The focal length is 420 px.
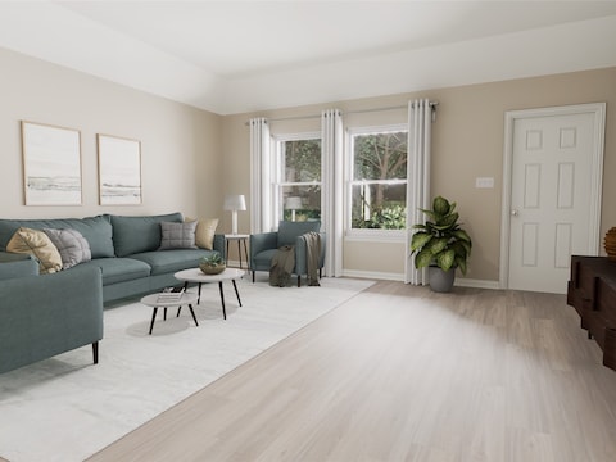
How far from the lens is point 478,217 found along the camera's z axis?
581 cm

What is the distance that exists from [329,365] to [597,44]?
4.77 metres

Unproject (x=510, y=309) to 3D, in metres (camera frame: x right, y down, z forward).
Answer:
(2.20, 0.86, 4.69)

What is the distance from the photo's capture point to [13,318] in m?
2.43

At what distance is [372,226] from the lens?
6.62 m

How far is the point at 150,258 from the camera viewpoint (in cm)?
497

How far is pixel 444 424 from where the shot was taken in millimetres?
2265

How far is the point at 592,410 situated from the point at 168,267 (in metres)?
4.20

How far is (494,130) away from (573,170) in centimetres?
105

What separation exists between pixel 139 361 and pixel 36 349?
0.71 meters

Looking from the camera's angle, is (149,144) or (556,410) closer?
(556,410)

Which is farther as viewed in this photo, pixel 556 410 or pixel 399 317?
pixel 399 317

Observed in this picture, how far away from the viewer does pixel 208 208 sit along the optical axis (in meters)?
7.33

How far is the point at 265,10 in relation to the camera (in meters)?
4.40

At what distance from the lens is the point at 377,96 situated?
6.31m

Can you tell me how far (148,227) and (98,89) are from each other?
185 centimetres

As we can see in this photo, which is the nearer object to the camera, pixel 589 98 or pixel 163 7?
pixel 163 7

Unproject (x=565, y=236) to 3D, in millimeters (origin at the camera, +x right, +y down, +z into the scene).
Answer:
(3247, 73, 5442)

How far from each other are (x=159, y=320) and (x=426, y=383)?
102 inches

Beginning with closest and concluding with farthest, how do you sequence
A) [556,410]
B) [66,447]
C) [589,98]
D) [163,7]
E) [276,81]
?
1. [66,447]
2. [556,410]
3. [163,7]
4. [589,98]
5. [276,81]

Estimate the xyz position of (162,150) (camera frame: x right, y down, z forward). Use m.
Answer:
(-2.20, -1.21, 6.34)

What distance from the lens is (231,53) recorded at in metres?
5.65

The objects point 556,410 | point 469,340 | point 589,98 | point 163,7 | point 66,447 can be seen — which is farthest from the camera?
point 589,98
